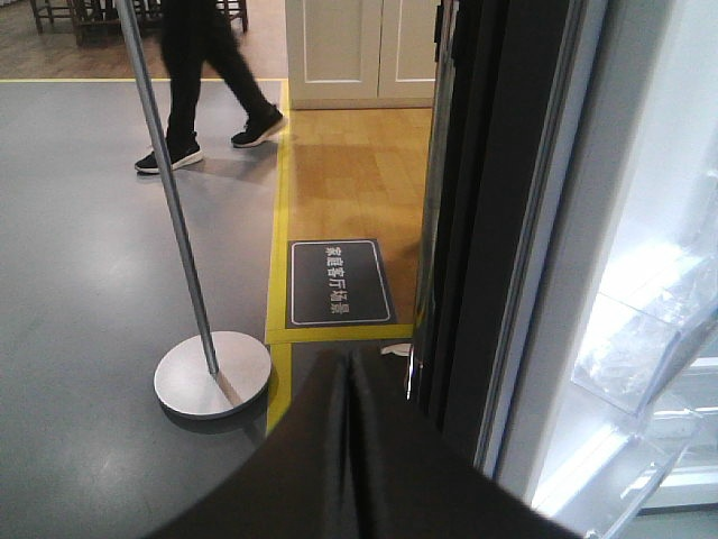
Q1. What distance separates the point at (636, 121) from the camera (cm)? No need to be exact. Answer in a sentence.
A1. It's 31 cm away.

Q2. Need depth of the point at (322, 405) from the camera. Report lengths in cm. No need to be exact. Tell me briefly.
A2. Looks like 9 cm.

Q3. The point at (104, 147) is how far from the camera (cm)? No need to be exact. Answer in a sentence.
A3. The camera is 263 cm from the point at (104, 147).

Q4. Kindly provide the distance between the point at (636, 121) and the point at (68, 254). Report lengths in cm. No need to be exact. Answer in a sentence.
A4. It comes to 190 cm.

